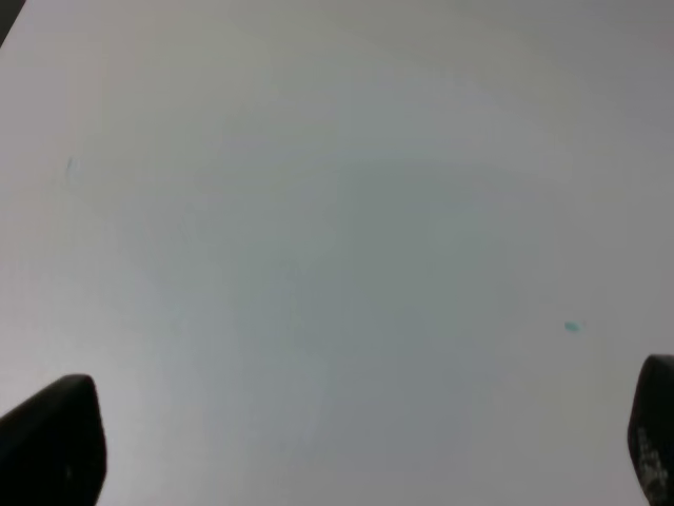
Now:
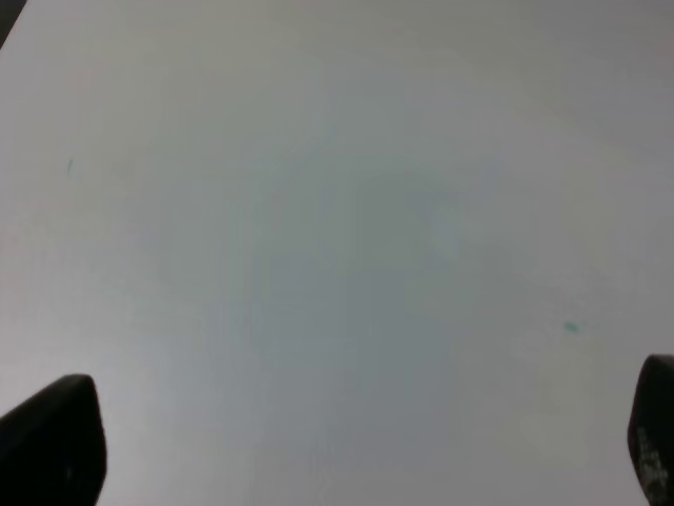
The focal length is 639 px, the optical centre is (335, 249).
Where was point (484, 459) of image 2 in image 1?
[484, 459]
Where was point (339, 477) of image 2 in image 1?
[338, 478]
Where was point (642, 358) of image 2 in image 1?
[642, 359]
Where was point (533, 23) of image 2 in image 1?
[533, 23]
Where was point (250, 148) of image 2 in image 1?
[248, 148]
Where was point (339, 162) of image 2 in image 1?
[338, 163]
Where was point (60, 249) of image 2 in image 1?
[58, 250]
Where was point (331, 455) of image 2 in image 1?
[329, 456]
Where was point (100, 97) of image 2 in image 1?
[99, 97]
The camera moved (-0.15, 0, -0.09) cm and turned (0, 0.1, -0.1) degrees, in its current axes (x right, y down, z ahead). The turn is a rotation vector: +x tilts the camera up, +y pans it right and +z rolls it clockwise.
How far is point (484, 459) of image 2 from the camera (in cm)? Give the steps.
Same point in image 1: (484, 459)
Lens distortion: small
With the camera's turn undone = (484, 459) rotated by (0, -0.1, 0.1) degrees = (482, 459)
Parallax in x = 482 - 484 = -2 px, too small to triangulate
Depth ≈ 35.4 cm
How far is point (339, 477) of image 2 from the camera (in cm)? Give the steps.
Same point in image 1: (338, 478)
Lens distortion: small
With the camera's turn undone = (338, 478) rotated by (0, -0.1, 0.1) degrees = (336, 478)
Parallax in x = 336 - 339 = -3 px, too small to triangulate
Depth ≈ 34.0 cm
